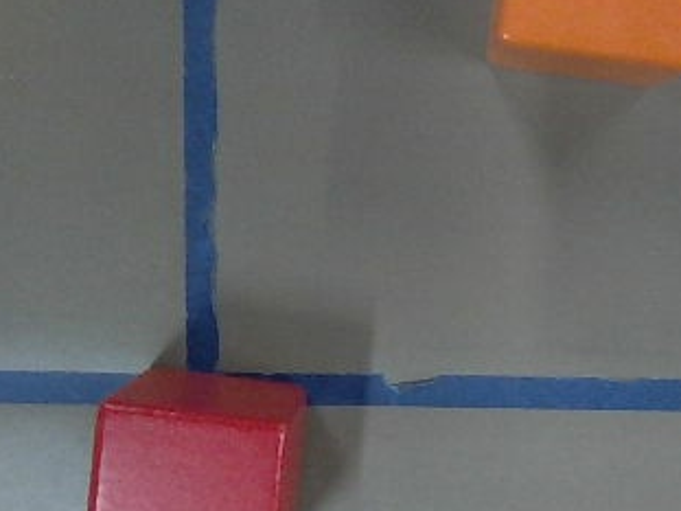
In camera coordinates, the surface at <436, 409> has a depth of 0.302 metres.
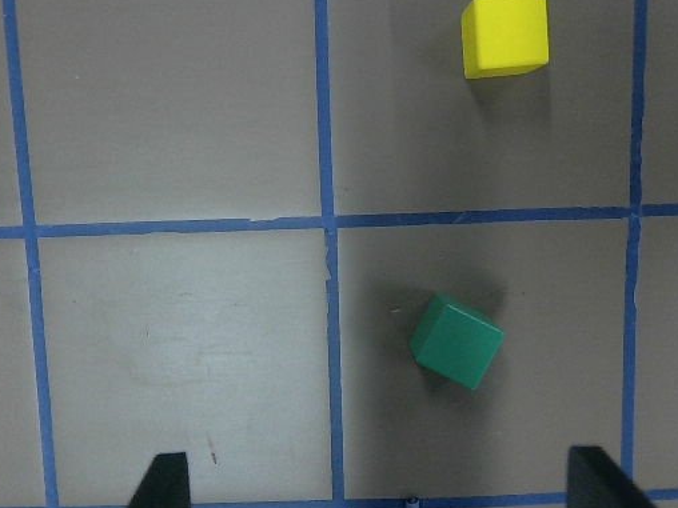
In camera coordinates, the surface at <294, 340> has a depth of 0.503 metres.
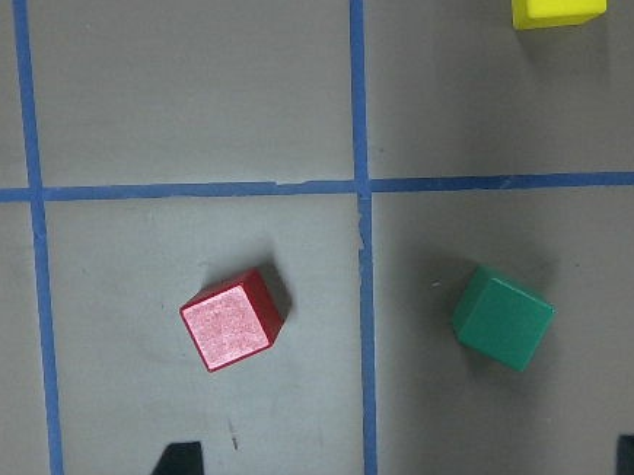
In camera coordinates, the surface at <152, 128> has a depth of 0.491 metres.
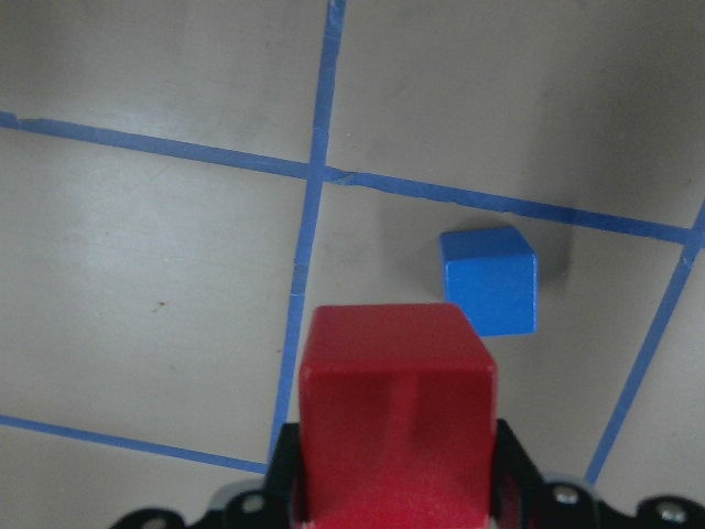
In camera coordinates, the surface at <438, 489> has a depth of 0.137 metres.
